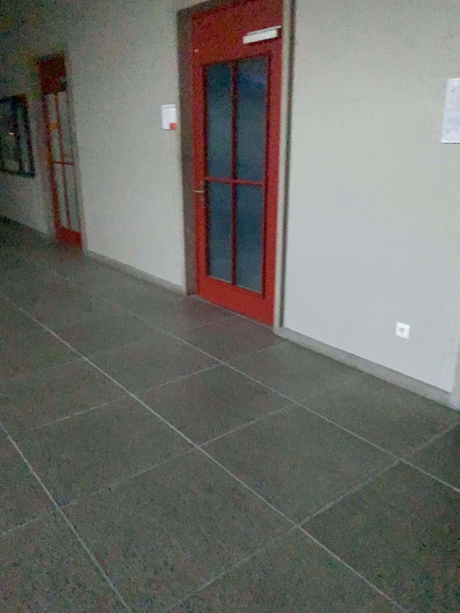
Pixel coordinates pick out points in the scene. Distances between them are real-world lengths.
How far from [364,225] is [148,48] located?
280 cm

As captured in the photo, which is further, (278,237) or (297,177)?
(278,237)

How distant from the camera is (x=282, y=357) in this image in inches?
137

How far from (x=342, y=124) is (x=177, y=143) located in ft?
6.11

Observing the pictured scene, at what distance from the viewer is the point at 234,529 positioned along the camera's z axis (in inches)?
77.0

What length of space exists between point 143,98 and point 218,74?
102 centimetres

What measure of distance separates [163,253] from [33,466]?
2.91 meters

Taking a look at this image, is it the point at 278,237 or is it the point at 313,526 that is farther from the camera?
the point at 278,237

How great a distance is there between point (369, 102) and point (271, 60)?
3.15 ft

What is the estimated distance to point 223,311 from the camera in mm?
4398

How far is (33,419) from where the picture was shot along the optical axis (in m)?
2.71

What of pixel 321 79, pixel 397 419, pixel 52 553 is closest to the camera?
pixel 52 553

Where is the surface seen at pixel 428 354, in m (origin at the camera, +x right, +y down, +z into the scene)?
(1.15, 0.31, 2.92)

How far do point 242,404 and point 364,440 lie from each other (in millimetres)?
696

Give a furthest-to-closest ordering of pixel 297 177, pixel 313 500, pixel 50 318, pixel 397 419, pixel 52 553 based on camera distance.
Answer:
1. pixel 50 318
2. pixel 297 177
3. pixel 397 419
4. pixel 313 500
5. pixel 52 553

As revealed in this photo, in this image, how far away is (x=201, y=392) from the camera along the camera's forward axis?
299 centimetres

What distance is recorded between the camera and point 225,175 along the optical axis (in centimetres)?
418

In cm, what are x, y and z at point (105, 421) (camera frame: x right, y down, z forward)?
(-66, 65, 270)

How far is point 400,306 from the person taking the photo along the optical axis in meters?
3.02

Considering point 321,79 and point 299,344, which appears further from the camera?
point 299,344

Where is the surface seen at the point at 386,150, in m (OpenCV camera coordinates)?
(0.89, -0.85, 2.89)

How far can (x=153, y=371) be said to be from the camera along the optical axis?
10.7ft

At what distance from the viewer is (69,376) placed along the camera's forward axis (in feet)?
10.5
